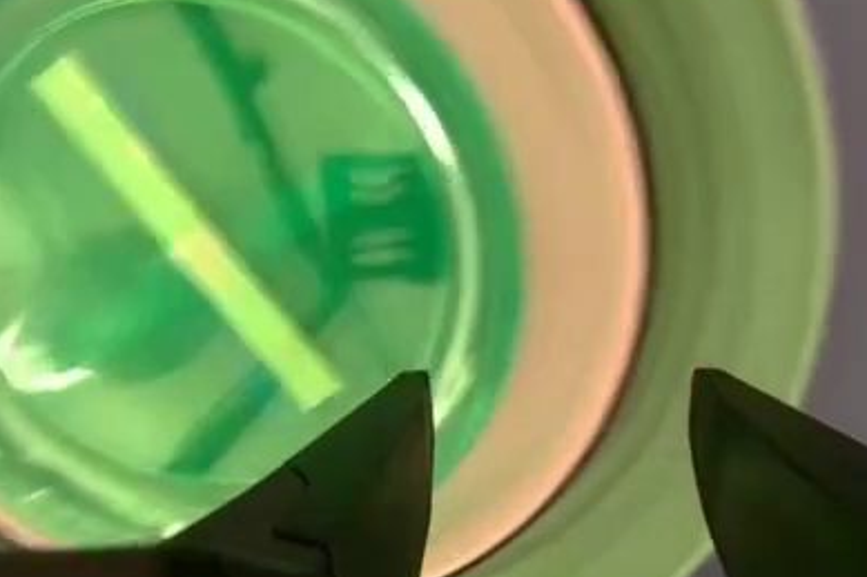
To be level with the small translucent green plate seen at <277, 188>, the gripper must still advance 76 millimetres.
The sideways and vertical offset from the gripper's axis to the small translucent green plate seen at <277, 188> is 63 millimetres left and 20 millimetres up.
